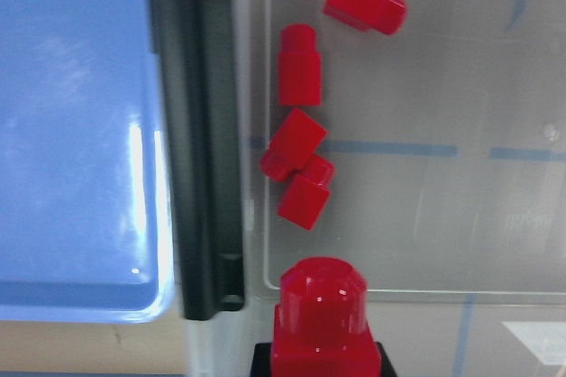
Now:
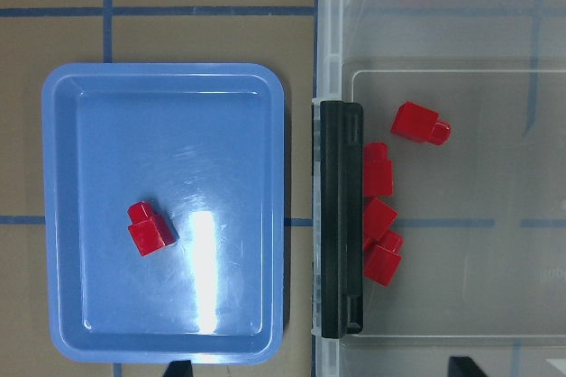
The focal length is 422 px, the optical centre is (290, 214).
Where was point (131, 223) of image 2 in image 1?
out of view
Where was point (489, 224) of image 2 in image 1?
[451, 151]
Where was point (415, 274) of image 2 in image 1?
[350, 214]
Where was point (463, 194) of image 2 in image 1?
[420, 109]
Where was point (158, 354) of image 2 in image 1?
[9, 308]
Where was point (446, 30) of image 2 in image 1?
out of view
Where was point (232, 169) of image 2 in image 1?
[97, 58]
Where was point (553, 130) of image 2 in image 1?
[552, 23]
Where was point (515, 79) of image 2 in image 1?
out of view
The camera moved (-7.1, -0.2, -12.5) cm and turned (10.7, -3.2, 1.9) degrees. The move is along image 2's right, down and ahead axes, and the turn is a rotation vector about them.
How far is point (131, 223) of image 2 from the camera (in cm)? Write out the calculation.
Same point in image 1: out of view, so can't triangulate
Depth ≈ 50.0 cm
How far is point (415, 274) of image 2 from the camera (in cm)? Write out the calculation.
Same point in image 1: (350, 214)
Lens distortion: small
Corrected for the turn = (350, 214) rotated by (-10.7, 3.2, -1.9) degrees = (377, 292)
Parallax in x = 377 - 415 = -38 px
Pixels from centre = 377 - 290 = 87 px
Depth = (focal length * move right - pixels from centre * move ahead) / parallax = (422 * (-7.1) - 87 * (-12.5)) / (-38) = (-2996.2 - (-1087.5)) / (-38) = -1908.7 / (-38) = 50.2 cm
